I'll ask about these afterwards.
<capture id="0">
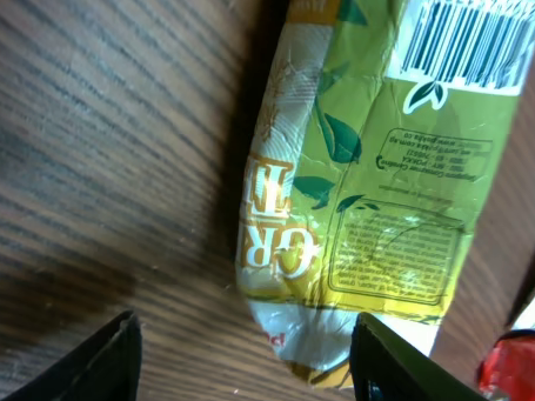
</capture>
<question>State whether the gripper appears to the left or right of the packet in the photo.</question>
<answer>Left</answer>
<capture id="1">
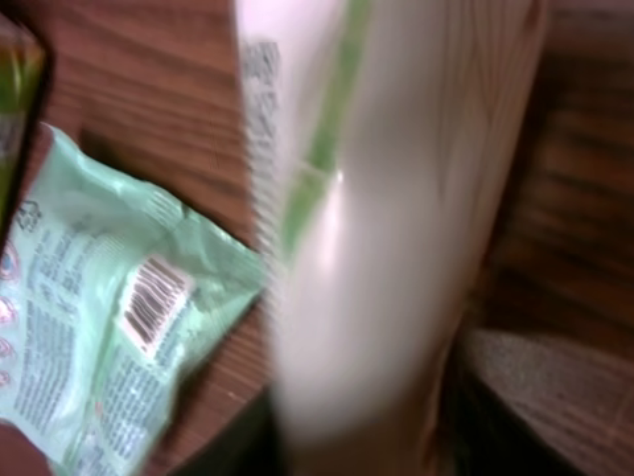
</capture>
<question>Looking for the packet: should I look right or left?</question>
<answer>Left</answer>
